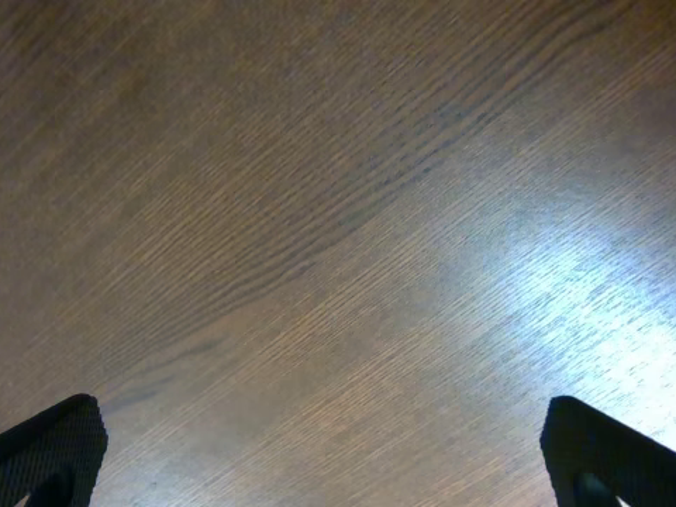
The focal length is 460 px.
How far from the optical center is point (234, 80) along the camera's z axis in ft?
0.733

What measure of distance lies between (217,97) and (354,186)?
8.3cm

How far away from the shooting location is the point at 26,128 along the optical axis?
225mm

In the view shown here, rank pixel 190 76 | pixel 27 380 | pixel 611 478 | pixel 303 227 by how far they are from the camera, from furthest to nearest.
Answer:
pixel 27 380, pixel 303 227, pixel 190 76, pixel 611 478

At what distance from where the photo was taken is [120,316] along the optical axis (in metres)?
0.260

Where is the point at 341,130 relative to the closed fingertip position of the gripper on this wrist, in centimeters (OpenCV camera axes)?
(0.5, -9.7, 13.9)

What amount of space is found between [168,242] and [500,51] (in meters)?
0.198

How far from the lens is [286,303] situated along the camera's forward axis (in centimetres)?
26.3

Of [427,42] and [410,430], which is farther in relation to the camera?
[410,430]

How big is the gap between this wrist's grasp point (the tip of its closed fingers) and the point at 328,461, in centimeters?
23.0

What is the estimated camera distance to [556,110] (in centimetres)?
23.7

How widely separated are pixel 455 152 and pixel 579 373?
0.535 feet

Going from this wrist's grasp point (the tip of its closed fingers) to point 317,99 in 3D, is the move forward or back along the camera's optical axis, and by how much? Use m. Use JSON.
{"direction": "forward", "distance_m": 0.133}

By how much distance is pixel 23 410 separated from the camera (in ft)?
0.910

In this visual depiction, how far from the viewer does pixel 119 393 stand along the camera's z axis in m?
0.277

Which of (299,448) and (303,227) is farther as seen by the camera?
(299,448)

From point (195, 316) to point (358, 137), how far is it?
0.449 feet

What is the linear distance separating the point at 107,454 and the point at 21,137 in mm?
201

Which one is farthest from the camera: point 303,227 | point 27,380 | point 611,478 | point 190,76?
point 27,380

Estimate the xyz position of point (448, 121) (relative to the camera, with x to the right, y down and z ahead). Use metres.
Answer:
(0.056, -0.067, 0.235)

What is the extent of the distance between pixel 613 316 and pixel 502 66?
0.161m

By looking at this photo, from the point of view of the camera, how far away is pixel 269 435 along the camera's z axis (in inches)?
11.48

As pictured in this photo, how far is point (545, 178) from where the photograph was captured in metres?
0.247

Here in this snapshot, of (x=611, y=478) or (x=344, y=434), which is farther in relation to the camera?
(x=344, y=434)

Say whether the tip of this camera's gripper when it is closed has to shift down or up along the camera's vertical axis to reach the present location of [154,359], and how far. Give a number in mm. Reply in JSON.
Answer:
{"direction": "down", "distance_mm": 29}

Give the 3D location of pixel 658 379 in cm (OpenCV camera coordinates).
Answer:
(20.2, 7.9, 29.3)

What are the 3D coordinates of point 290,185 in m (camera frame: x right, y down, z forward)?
(-0.025, -0.036, 0.241)
